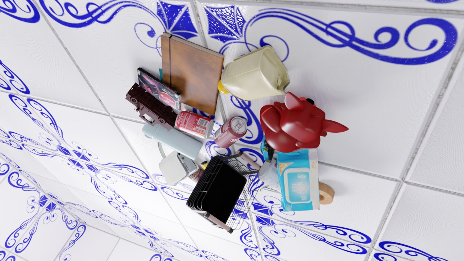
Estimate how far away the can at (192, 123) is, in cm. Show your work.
Endpoints: (176, 117), (212, 130)
Actual size ≈ 11.4 cm
Size in pixels = √((212 − 176)² + (130 − 117)²) = 38 px
Focal length ≈ 330 px
Depth = focal length × actual size ÷ size in pixels = 330 × 11.4 ÷ 38 = 99.0 cm
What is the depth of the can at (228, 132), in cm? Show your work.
Endpoints: (216, 144), (245, 120)
Actual size ≈ 11.2 cm
Size in pixels = √((245 − 216)² + (144 − 120)²) = 38 px
Depth = focal length × actual size ÷ size in pixels = 330 × 11.2 ÷ 38 = 97.3 cm
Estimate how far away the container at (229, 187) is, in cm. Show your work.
Endpoints: (245, 154), (209, 221)
Actual size ≈ 25.2 cm
Size in pixels = √((245 − 209)² + (221 − 154)²) = 76 px
Depth = focal length × actual size ÷ size in pixels = 330 × 25.2 ÷ 76 = 109.4 cm
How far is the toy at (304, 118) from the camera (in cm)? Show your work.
Endpoints: (261, 128), (348, 128)
Actual size ≈ 20.2 cm
Size in pixels = 348 − 261 = 87 px
Depth = focal length × actual size ÷ size in pixels = 330 × 20.2 ÷ 87 = 76.6 cm
